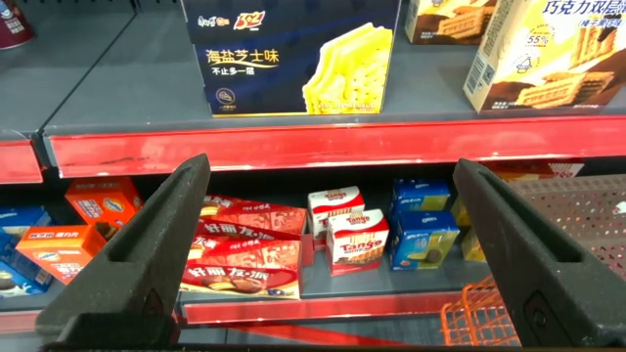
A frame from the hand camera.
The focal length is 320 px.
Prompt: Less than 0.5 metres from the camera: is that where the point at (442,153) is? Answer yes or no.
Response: yes

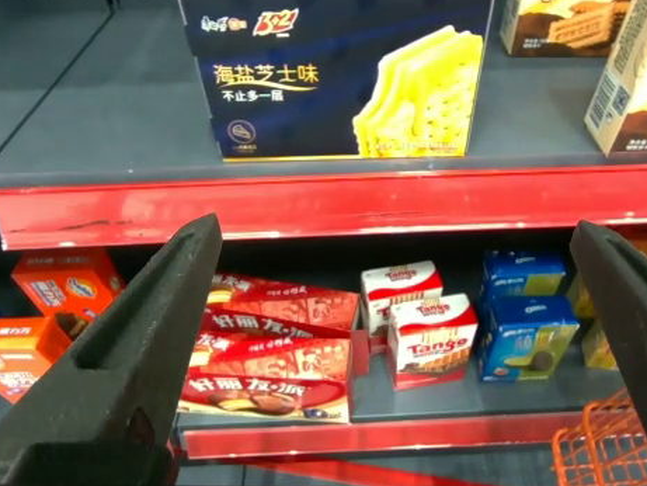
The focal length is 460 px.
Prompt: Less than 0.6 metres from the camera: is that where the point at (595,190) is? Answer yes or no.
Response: yes

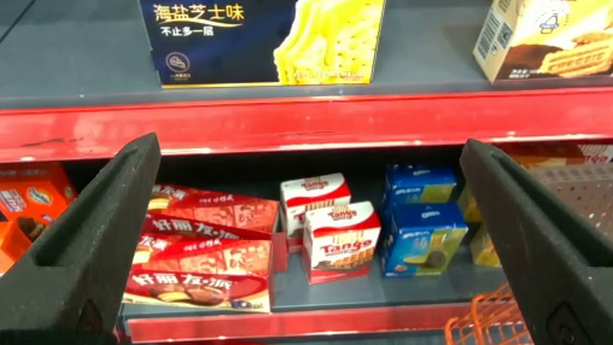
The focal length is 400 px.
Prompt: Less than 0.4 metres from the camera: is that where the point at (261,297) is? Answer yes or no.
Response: no

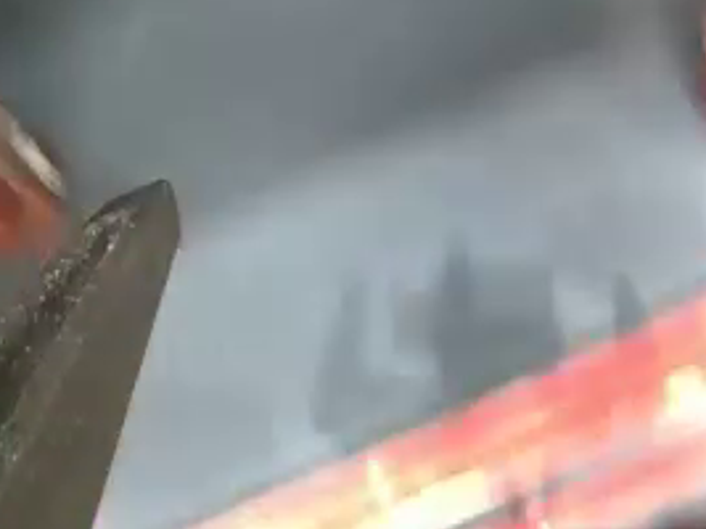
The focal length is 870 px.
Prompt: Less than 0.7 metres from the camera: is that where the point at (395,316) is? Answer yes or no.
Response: yes

